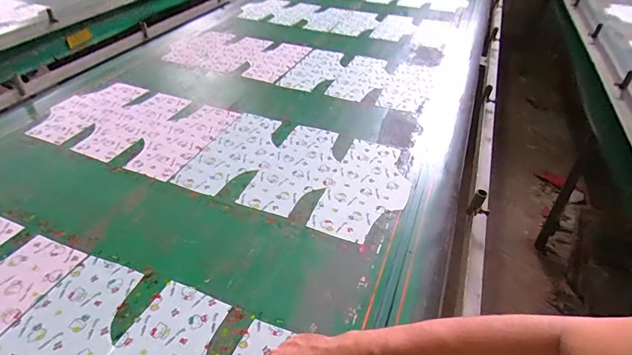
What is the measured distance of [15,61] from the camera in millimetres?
1793

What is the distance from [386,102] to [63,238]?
91.1 centimetres

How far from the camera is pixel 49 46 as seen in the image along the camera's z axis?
1.919m

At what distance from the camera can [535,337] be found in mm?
390

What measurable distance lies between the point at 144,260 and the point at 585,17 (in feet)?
7.555

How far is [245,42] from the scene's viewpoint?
1.601 meters

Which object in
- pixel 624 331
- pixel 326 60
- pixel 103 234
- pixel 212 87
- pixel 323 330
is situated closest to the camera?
pixel 624 331

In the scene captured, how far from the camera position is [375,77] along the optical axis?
1.339 m

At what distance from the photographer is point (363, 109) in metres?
1.195

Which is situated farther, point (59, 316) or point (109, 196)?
point (109, 196)

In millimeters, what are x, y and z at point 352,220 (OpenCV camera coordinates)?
(74, 86, 781)

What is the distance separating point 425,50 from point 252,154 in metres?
0.989

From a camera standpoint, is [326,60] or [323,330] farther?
[326,60]

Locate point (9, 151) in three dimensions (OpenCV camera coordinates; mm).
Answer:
(-771, -65, 974)

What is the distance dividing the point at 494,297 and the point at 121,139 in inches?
71.33

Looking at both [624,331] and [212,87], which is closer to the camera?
[624,331]

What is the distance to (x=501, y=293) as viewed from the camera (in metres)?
1.950

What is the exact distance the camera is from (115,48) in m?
1.619

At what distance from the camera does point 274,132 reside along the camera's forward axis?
105.1cm

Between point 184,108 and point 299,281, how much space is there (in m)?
0.741

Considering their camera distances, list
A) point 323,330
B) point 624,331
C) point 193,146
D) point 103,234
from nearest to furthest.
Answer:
point 624,331, point 323,330, point 103,234, point 193,146

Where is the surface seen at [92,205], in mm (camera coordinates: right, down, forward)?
(-467, 58, 809)

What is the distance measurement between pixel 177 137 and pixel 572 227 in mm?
2095
